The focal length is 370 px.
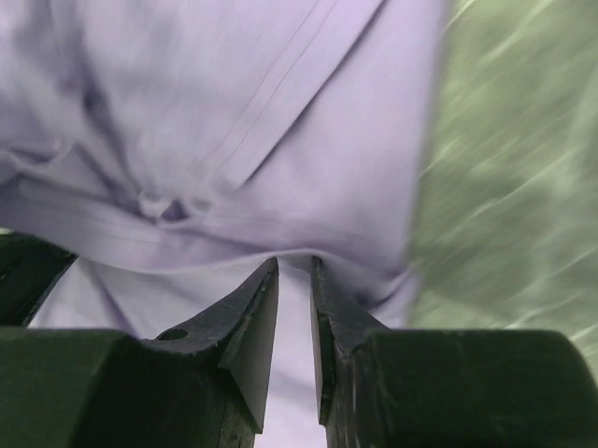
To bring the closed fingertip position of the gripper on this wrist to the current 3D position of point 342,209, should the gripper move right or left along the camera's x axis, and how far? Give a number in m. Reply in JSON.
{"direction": "right", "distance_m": 0.020}

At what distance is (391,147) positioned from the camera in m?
0.14

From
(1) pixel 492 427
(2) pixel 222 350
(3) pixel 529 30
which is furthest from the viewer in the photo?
(3) pixel 529 30

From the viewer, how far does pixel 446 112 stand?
0.12 meters

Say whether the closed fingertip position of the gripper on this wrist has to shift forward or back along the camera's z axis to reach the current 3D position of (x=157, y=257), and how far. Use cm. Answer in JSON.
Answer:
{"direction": "forward", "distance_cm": 3.6}

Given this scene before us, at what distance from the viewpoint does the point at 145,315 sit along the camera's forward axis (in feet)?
0.73

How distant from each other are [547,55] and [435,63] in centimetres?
3.1

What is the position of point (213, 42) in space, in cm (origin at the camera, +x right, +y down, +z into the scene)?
(-3.6, -6.9, 14.0)

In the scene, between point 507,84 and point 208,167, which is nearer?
point 507,84

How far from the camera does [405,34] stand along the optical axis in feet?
0.39

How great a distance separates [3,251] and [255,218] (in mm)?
133

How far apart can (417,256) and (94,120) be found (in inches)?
6.38

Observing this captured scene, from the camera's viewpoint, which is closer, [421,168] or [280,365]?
[421,168]

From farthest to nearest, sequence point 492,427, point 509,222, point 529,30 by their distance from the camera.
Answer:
point 509,222
point 529,30
point 492,427

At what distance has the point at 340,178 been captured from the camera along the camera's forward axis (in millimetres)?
145

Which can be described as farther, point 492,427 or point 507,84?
point 507,84

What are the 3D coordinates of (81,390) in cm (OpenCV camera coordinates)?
(-1.9, 1.4, 3.1)

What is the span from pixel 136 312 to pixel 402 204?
0.579 feet

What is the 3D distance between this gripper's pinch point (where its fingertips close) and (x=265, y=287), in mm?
40

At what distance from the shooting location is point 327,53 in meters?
0.13

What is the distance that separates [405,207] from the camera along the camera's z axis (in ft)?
0.46

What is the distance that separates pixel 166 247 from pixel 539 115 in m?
0.17

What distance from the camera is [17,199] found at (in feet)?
0.64

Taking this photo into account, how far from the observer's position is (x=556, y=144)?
115 mm

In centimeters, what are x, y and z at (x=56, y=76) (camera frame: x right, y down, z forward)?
(-11.9, -7.0, 17.3)

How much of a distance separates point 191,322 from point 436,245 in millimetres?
99

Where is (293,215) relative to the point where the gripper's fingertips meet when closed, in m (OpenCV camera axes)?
(0.000, -0.021, 0.009)
